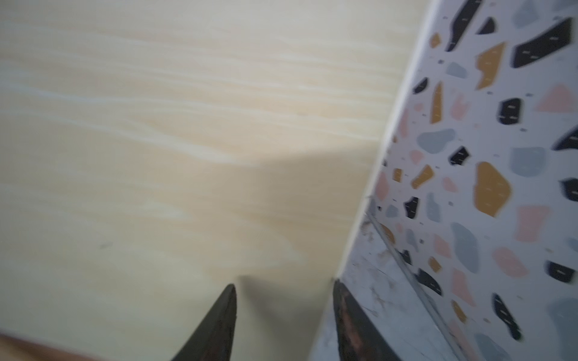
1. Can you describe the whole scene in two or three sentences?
A pale, cream-coloured surface with faint wood-like streaks fills most of the view, bordered by a whitish edge. To the right is a light surface with a terrazzo-style pattern of black, tan, pink and grey chips. Two dark gripper fingertips poke in at the bottom, and much of the picture is blurry.
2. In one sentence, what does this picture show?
It shows a close-up, blurry view of a gripper's dark fingertips near a pale streaked surface and a speckled terrazzo-patterned one.
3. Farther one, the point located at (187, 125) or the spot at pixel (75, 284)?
The spot at pixel (75, 284) is the farther one.
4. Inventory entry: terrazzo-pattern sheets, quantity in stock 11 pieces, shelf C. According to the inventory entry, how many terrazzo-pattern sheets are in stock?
There are 11 pieces in stock.
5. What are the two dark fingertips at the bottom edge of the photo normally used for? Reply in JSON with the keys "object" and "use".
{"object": "gripper fingertips", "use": "grasping and holding objects"}
